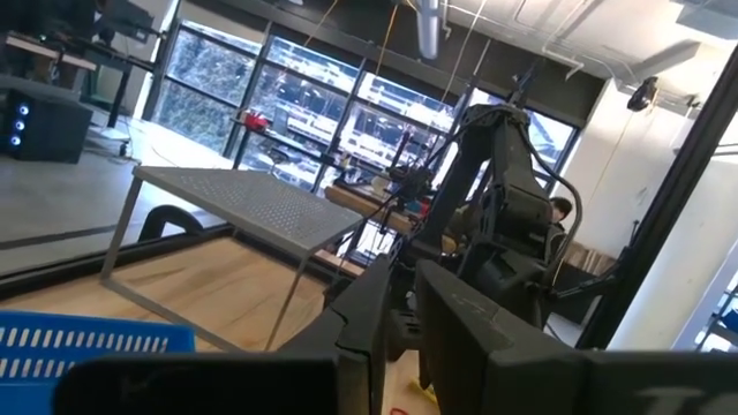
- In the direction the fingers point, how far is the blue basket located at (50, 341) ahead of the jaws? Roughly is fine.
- 0.14 meters
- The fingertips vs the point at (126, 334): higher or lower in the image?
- higher
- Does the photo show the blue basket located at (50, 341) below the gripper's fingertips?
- yes
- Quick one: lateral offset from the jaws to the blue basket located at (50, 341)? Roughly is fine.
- 0.27 meters left
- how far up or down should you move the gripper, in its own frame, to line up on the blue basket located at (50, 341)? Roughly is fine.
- 0.14 meters down
